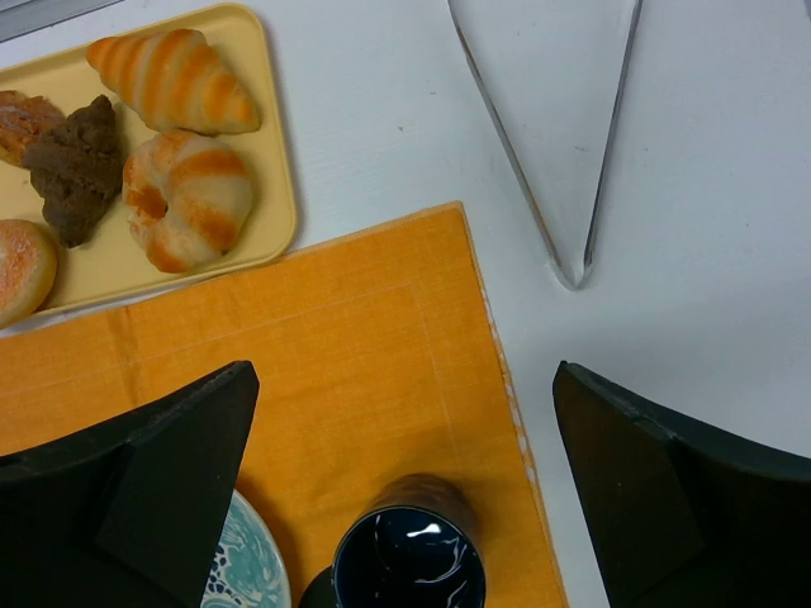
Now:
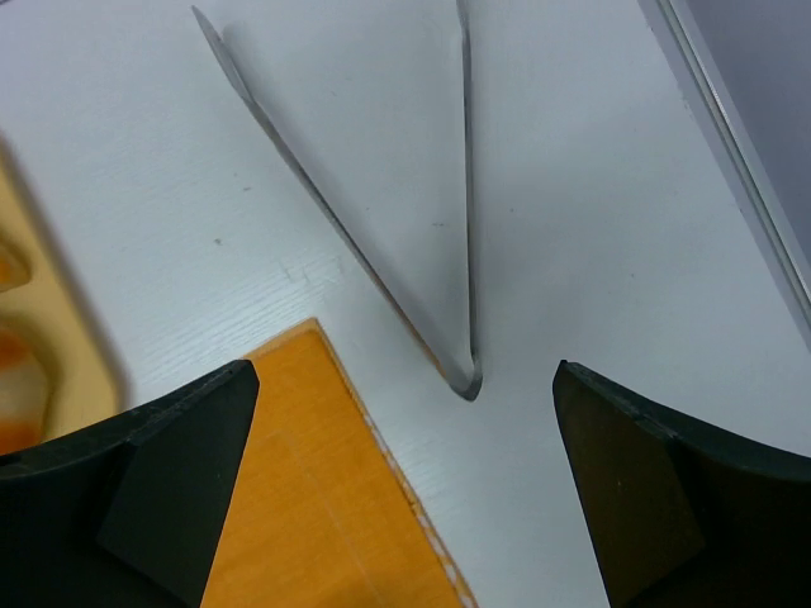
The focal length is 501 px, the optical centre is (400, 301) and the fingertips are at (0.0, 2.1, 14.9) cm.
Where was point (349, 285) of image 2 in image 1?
[496, 181]
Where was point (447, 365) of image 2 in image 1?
[565, 261]
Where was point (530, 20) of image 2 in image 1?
out of view
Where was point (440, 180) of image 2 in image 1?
[589, 114]
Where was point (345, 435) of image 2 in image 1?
[462, 298]
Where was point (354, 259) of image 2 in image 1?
[509, 165]
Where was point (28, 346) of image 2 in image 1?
[246, 171]
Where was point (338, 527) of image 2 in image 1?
[437, 376]
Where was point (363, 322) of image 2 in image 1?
[499, 213]
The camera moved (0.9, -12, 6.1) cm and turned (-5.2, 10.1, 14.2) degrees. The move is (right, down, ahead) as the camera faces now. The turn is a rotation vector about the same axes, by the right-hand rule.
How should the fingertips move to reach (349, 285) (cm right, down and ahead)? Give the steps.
Match in image 1: (496, 181)
Lens distortion: small
Without the rotation = (496, 181) rotated by (5.2, -10.1, -14.2) degrees = (370, 124)
Parallax in y = 124 - 285 = -161 px
Pixels from centre = 124 - 301 = -177 px
Depth = (focal length * move down - pixels from centre * move ahead) / parallax = (501 * (-12) - (-177) * 6.1) / (-161) = (-6012 - (-1079.7)) / (-161) = -4932.3 / (-161) = 30.6 cm
Right of the camera = (x - centre x) * depth / focal length = (349 - 400) * 30.6 / 501 = -3.1 cm
Down from the camera = (y - centre y) * depth / focal length = (285 - 301) * 30.6 / 501 = -1.0 cm
Offset = (right, down, depth) - fingertips = (-3.1, -1.0, 30.6) - (0.0, 2.1, 14.9) = (-3.1, -3.1, 15.7) cm
Would the fingertips close on that exact spot? no
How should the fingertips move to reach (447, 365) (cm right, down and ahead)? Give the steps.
Match in image 1: (565, 261)
Lens distortion: small
Without the rotation = (565, 261) rotated by (5.2, -10.1, -14.2) degrees = (454, 190)
Parallax in y = 190 - 365 = -175 px
Pixels from centre = 190 - 301 = -111 px
Depth = (focal length * move down - pixels from centre * move ahead) / parallax = (501 * (-12) - (-111) * 6.1) / (-175) = (-6012 - (-677.1)) / (-175) = -5334.9 / (-175) = 30.5 cm
Right of the camera = (x - centre x) * depth / focal length = (447 - 400) * 30.5 / 501 = 2.9 cm
Down from the camera = (y - centre y) * depth / focal length = (365 - 301) * 30.5 / 501 = 3.9 cm
Offset = (right, down, depth) - fingertips = (2.9, 3.9, 30.5) - (0.0, 2.1, 14.9) = (2.9, 1.8, 15.6) cm
Would the fingertips close on that exact spot? no
